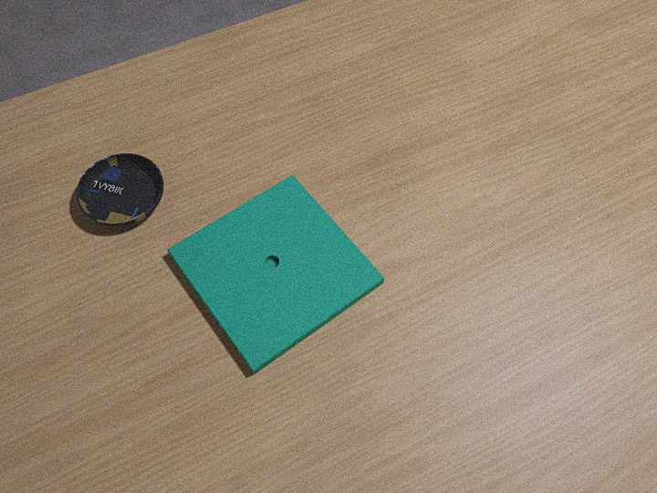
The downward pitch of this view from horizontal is 61°.
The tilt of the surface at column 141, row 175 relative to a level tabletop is 2°.
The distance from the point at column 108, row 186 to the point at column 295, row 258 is 14.0cm.
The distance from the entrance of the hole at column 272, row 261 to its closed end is 0.4cm.
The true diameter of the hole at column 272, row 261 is 0.9cm.
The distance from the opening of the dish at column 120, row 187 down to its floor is 1.0cm.
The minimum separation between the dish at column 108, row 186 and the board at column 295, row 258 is 2.8cm.
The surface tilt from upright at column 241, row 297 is 90°.
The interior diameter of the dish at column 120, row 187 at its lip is 5.3cm.
